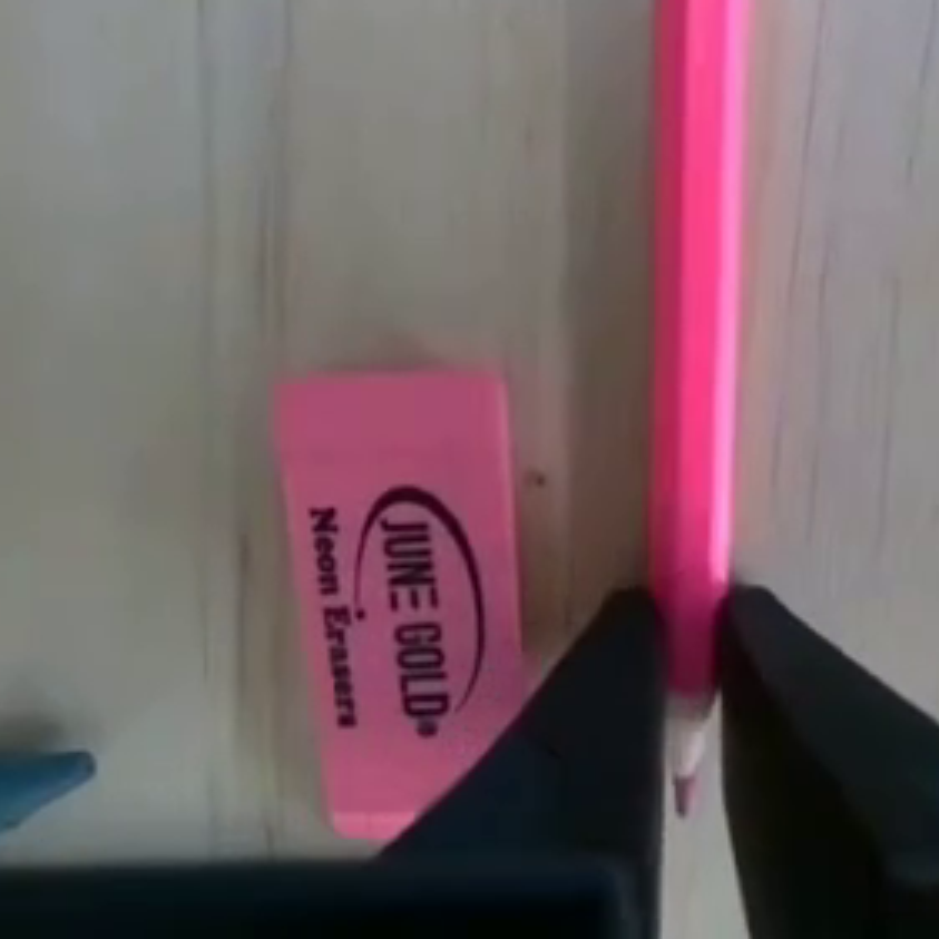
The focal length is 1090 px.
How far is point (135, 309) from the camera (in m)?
0.08
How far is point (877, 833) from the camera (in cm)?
6.2
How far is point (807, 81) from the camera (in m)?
0.08
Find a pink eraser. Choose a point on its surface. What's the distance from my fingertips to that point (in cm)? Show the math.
Where the fingertips would meet: pixel (698, 637), depth ≈ 10.9 cm
Pink eraser: pixel (392, 436), depth ≈ 8.2 cm
Forward = object depth − fingertip depth = 8.2 − 10.9 = -2.7 cm
Right of the fingertips ≈ -2.6 cm
Down from the fingertips ≈ -2.0 cm
Straight-line distance = √(forward² + right² + down²) = √((-2.7)² + (-2.6)² + (-2.0)²) = 4.2 cm
